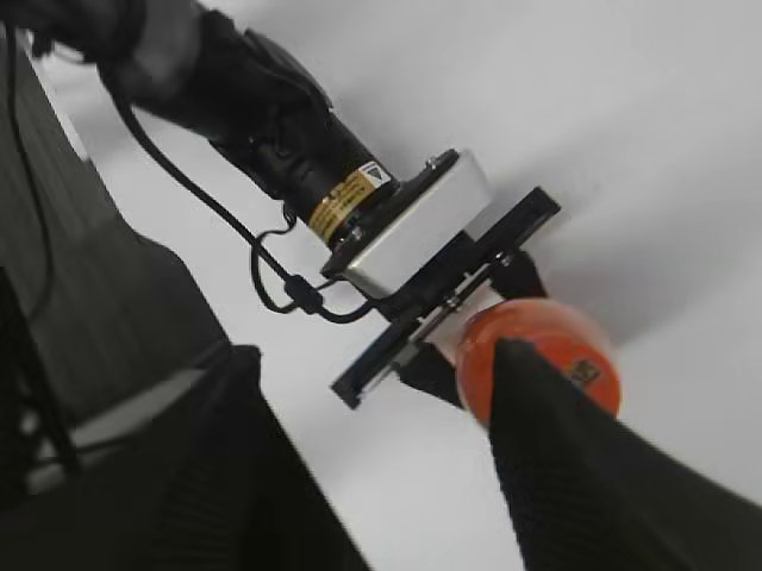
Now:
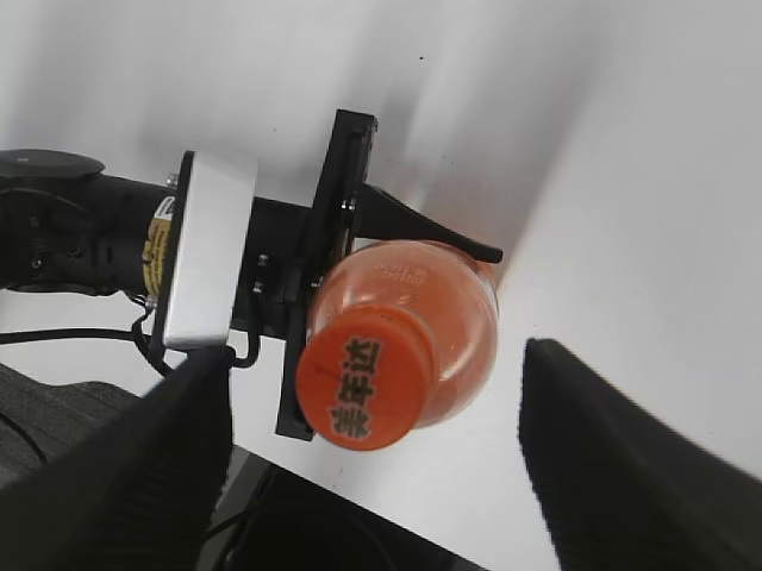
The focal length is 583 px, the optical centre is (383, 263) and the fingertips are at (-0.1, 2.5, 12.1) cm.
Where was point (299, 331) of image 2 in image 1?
[403, 324]
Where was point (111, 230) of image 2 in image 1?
[322, 158]
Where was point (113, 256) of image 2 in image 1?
[307, 176]
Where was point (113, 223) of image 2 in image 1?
[326, 154]
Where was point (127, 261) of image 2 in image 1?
[315, 186]
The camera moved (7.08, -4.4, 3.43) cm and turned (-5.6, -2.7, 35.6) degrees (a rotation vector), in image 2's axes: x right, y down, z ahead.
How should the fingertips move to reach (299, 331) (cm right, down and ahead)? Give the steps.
Same point in image 1: (403, 324)
Lens distortion: small
Without the rotation = (403, 324) rotated by (5.6, 2.7, -35.6) degrees = (443, 239)
Disparity in x = 443 − 299 = 144 px
Pixels from centre = 443 − 383 = 60 px
Depth = (focal length × move right − pixels from centre × move ahead) / disparity = (583 × 7.08 − 60 × 3.43) / 144 = (4127.64 − 205.8) / 144 = 3921.84 / 144 = 27.2 cm
Right of the camera = (x − centre x) × depth / focal length = (299 − 383) × 27.2 / 583 = -3.9 cm
Down from the camera = (y − centre y) × depth / focal length = (331 − 263) × 27.2 / 583 = 3.2 cm
From the fingertips = (right, down, depth) − fingertips = (-3.9, 3.2, 27.2) − (-0.1, 2.5, 12.1) = (-3.8, 0.7, 15.1) cm
Between the fingers? no
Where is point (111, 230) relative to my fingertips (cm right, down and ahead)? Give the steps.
Same point in image 1: (322, 158)
Lens distortion: small
Without the rotation = (322, 158) rotated by (5.6, 2.7, -35.6) degrees = (280, 151)
Disparity in x = 280 − 111 = 169 px
Pixels from centre = 280 − 383 = -103 px
Depth = (focal length × move right − pixels from centre × move ahead) / disparity = (583 × 7.08 − (-103) × 3.43) / 169 = (4127.64 − (-353.29)) / 169 = 4480.93 / 169 = 26.5 cm
Right of the camera = (x − centre x) × depth / focal length = (111 − 383) × 26.5 / 583 = -12.4 cm
Down from the camera = (y − centre y) × depth / focal length = (230 − 263) × 26.5 / 583 = -1.5 cm
From the fingertips = (right, down, depth) − fingertips = (-12.4, -1.5, 26.5) − (-0.1, 2.5, 12.1) = (-12.3, -4.0, 14.4) cm
Between the fingers? no
